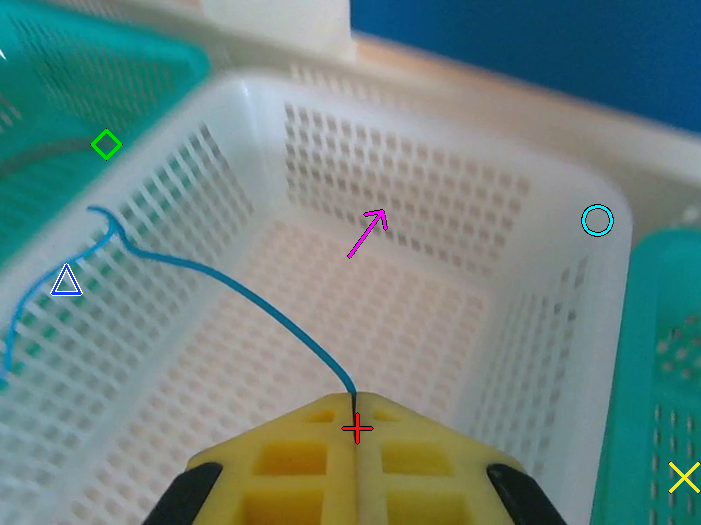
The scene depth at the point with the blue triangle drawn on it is 22.1 centimetres.
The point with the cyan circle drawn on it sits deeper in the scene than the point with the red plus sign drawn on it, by 14.0 centimetres.
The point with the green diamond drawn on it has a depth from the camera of 39.0 centimetres.
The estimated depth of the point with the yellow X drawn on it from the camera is 23.8 centimetres.
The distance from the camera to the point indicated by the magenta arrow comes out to 30.6 centimetres.
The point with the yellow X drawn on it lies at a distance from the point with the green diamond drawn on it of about 49.1 centimetres.
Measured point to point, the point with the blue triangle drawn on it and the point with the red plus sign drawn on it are 20.9 centimetres apart.
